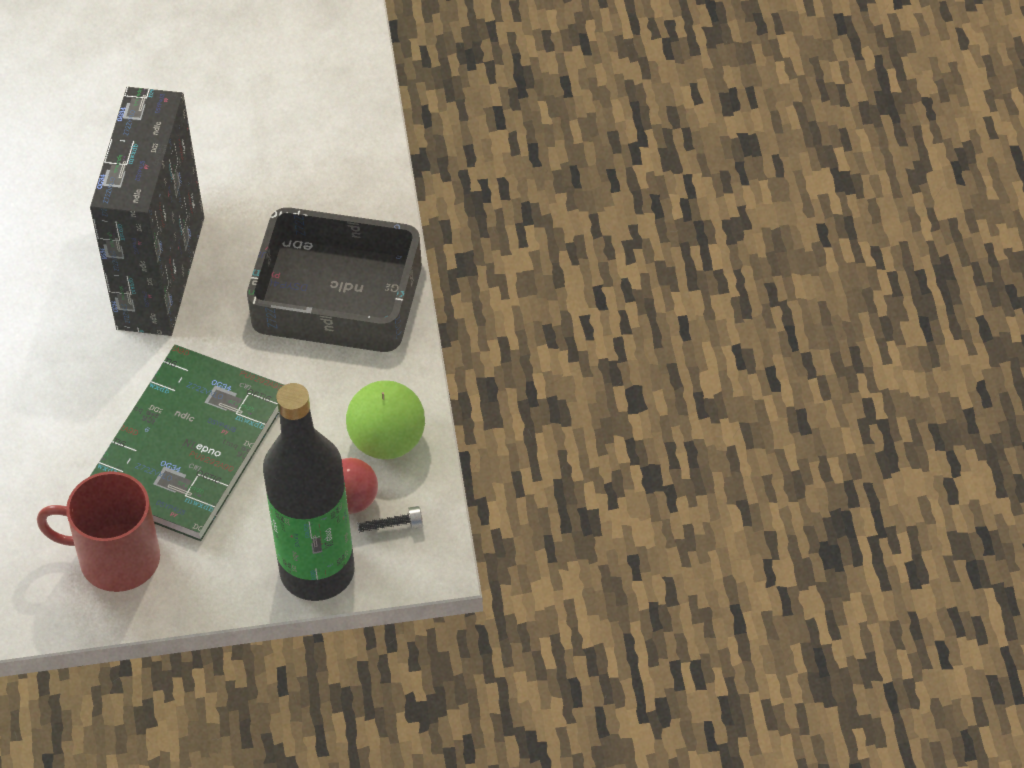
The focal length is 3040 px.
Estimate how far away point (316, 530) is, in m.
2.936
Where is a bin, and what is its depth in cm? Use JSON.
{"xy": [335, 279], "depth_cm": 327.0}
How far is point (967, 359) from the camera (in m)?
4.352
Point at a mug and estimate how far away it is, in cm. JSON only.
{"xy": [109, 530], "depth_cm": 308.9}
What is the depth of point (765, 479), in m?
4.241
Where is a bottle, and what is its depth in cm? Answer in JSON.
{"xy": [307, 503], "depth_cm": 289.6}
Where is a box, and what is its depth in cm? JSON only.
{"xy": [148, 210], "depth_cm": 306.6}
